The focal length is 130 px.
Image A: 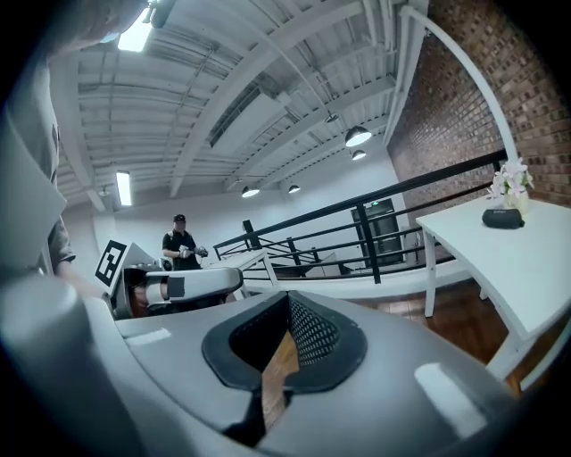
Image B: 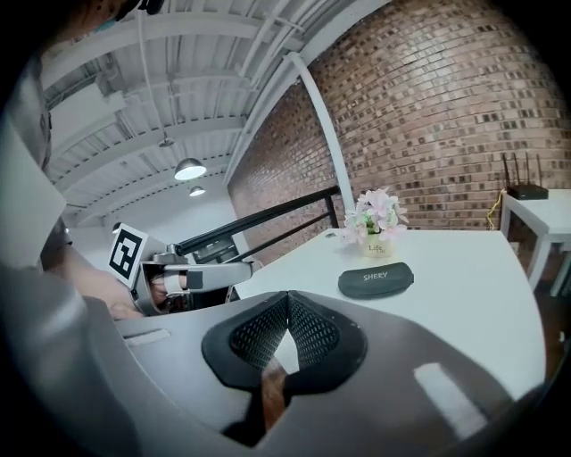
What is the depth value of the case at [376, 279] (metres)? 0.22
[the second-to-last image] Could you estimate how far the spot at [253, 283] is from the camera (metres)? 2.07
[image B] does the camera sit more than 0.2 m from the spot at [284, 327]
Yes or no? no
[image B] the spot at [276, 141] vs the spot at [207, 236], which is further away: spot at [276, 141]
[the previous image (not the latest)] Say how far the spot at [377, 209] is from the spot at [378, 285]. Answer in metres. 4.85
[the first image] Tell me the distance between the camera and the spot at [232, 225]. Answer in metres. 4.35
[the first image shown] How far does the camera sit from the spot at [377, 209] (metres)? 4.85
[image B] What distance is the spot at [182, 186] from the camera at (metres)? 4.26
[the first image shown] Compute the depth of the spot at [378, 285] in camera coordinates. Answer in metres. 1.07
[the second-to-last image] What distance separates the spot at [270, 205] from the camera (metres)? 5.85
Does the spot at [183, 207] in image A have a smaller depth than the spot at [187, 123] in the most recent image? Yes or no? no
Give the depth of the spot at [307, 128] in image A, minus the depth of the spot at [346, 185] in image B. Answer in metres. 1.46
